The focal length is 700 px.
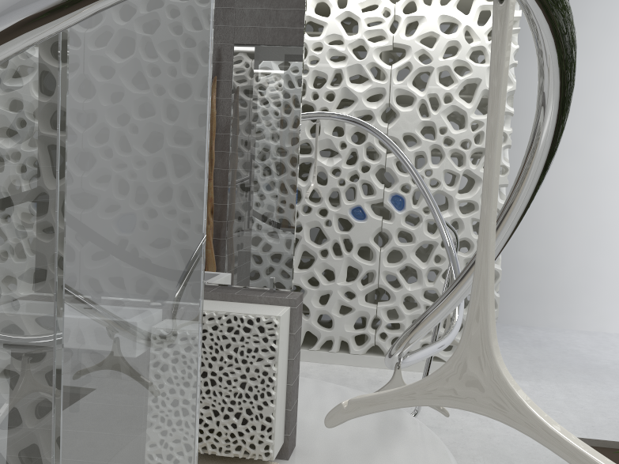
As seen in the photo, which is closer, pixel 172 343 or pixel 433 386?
pixel 433 386

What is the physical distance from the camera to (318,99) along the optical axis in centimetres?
582

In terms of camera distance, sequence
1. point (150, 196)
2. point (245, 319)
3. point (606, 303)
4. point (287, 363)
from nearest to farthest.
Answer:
point (150, 196)
point (245, 319)
point (287, 363)
point (606, 303)

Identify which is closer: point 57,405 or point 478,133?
point 57,405

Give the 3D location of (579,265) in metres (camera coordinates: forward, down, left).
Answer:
(7.74, 0.38, -3.02)

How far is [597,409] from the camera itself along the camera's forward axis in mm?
5096

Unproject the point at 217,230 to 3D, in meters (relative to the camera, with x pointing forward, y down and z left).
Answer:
(3.72, -0.01, 0.49)

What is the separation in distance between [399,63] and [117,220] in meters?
4.60

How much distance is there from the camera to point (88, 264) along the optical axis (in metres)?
1.34

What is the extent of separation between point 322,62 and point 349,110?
0.45 m

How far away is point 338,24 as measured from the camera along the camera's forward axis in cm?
576

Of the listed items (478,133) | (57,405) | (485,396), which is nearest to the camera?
(485,396)

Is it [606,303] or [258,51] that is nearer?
[258,51]

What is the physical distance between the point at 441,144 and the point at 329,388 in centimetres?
219

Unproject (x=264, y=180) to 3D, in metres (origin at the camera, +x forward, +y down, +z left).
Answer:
(3.65, -0.27, 0.23)

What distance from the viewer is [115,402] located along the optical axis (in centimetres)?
150

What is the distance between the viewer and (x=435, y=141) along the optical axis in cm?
568

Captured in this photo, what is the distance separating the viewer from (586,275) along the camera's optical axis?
7.74 m

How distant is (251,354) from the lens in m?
3.33

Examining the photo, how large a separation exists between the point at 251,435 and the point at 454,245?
1973 mm

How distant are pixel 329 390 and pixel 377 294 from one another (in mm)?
2372

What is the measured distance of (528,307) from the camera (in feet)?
25.8

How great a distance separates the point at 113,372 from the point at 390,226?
14.7ft
